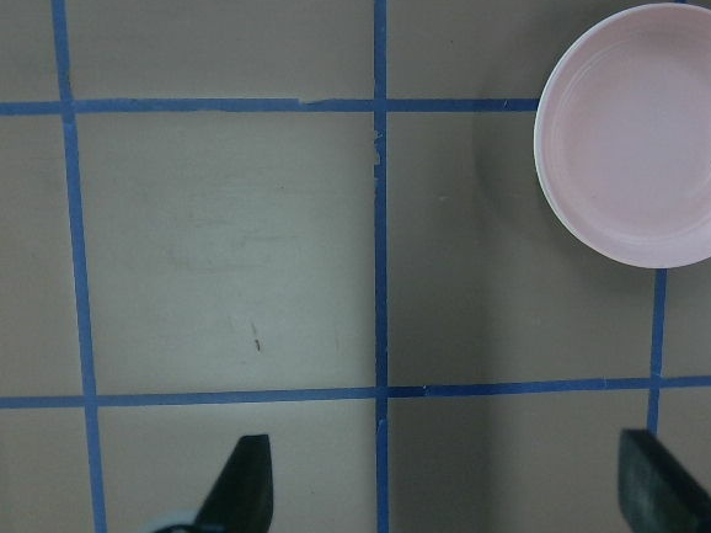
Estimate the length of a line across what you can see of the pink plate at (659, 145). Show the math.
True size ≈ 20.3 cm
Edges: (660, 4), (660, 266)
Apparent size = 266 - 4 = 262 px
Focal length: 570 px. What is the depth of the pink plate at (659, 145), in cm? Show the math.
Depth = focal length · true size / apparent size = 570 · 20.3 / 262 = 44.2 cm
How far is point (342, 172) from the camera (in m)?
0.47
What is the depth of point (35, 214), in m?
0.45
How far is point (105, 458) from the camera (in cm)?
48.6
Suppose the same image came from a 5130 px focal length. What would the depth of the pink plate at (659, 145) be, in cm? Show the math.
Depth = focal length · true size / apparent size = 5130 · 20.3 / 262 = 397.5 cm
